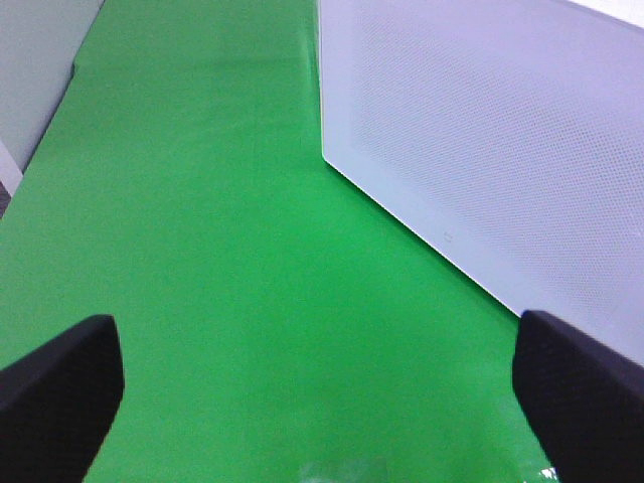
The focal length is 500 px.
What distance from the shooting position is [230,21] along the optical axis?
0.767m

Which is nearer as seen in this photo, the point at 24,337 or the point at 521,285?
the point at 521,285

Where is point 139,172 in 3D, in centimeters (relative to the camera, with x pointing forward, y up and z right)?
(55.0, 5.2, -19.9)

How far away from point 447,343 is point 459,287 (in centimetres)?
5.7

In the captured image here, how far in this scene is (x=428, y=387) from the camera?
38.2 centimetres

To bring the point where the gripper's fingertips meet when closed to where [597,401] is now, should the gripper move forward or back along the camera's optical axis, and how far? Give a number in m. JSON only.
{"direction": "back", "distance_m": 0.030}

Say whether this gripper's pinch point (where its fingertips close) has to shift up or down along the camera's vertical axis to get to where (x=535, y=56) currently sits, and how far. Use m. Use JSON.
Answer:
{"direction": "up", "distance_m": 0.123}

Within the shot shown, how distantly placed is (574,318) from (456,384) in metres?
0.098

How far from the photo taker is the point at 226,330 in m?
0.420

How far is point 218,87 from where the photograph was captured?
653mm

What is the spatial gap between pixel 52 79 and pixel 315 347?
0.503m

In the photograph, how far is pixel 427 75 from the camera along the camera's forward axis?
35.6 cm

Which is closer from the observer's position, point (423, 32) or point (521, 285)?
point (423, 32)

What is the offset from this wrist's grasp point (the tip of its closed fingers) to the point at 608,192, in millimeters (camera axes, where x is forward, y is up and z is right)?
(165, 47, 164)

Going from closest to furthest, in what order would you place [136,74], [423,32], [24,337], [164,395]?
1. [423,32]
2. [164,395]
3. [24,337]
4. [136,74]

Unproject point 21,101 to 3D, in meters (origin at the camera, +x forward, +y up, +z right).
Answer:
(0.574, 0.136, -0.342)

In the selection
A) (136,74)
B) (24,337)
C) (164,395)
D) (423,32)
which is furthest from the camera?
(136,74)

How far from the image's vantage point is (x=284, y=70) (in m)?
0.673

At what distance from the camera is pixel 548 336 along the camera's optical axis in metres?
0.106

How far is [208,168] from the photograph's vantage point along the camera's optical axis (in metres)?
0.551

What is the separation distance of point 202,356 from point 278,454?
0.326 feet

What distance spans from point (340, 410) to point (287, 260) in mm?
147

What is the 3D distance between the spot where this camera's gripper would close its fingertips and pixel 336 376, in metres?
0.284

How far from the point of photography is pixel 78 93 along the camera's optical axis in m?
0.653

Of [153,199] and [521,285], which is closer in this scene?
[521,285]

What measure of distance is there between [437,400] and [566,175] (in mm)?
188

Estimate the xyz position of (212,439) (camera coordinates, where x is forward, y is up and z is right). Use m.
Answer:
(0.362, -0.159, -0.078)
